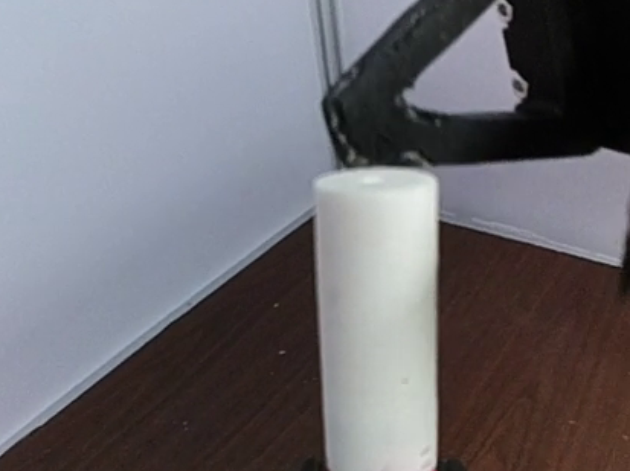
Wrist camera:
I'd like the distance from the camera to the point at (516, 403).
45.9 centimeters
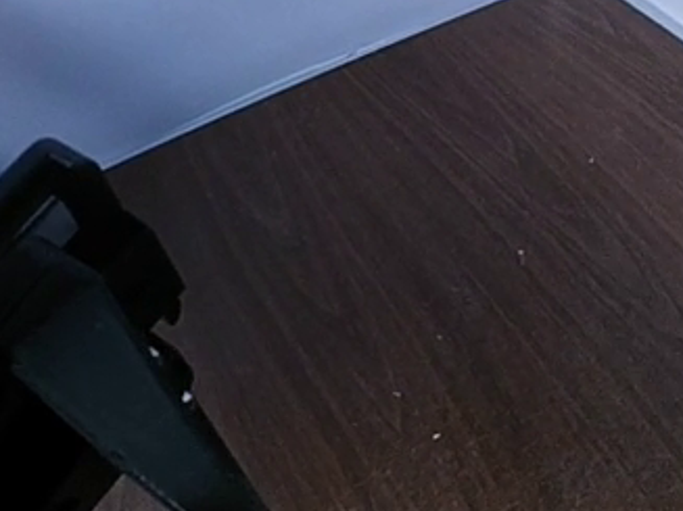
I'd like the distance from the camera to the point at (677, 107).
56.8 centimeters
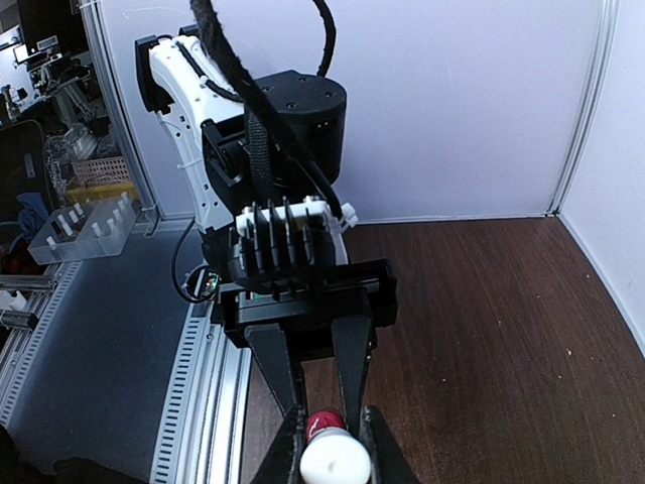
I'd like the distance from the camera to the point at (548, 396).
40.8 centimeters
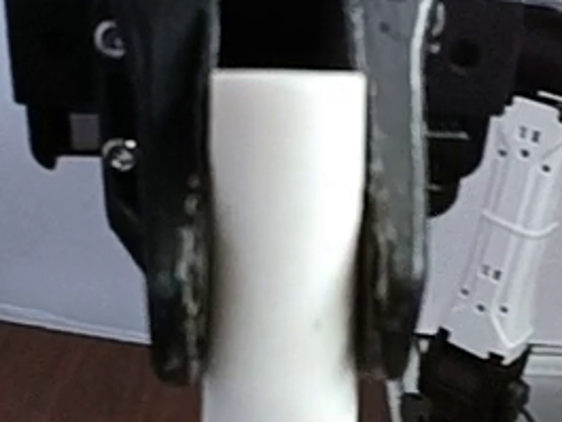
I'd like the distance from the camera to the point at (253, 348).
6.4 centimeters
